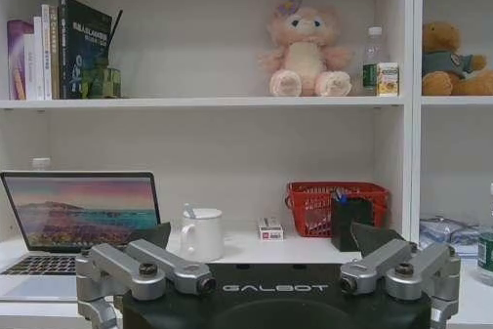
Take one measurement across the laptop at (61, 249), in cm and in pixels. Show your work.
Physical size: about 23.7 cm
Endpoints: (61, 300), (62, 171)
Size in the image = sqrt((62 - 61)^2 + (300 - 171)^2) = 129 px
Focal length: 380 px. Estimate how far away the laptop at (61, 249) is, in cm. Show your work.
Depth = focal length * physical size / size in the image = 380 * 23.7 / 129 = 69.8 cm
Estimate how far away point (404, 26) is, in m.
0.858
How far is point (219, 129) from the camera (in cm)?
112.2
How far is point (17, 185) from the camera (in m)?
0.741
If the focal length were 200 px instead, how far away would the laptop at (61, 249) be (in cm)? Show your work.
Depth = focal length * physical size / size in the image = 200 * 23.7 / 129 = 36.7 cm
